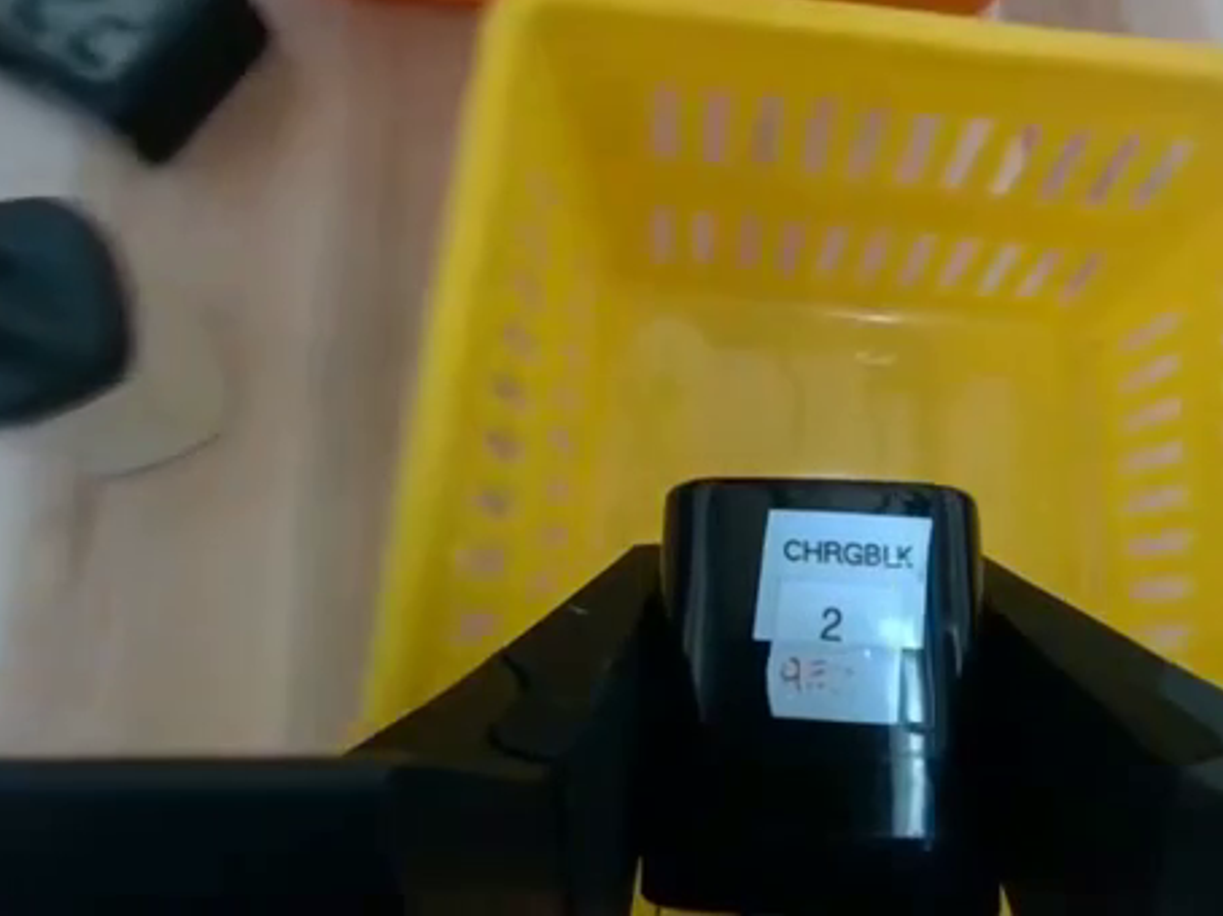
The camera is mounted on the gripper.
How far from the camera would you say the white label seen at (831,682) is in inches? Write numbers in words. three inches
